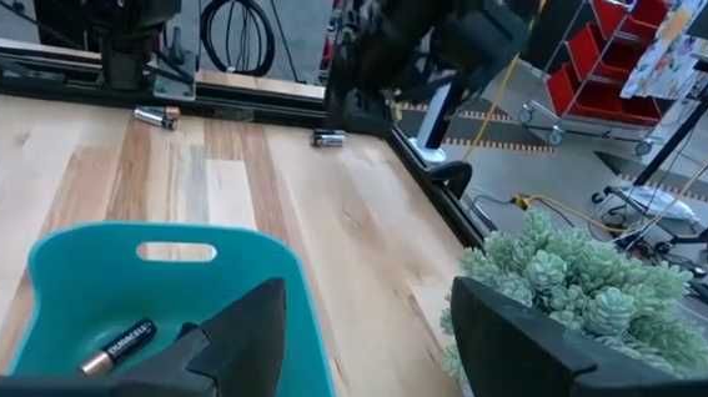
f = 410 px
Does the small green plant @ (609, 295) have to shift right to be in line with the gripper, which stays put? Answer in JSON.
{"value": false}
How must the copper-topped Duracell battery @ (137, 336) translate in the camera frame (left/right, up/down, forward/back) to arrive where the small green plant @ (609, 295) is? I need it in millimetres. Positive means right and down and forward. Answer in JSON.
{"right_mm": 258, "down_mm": -35, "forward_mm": -55}
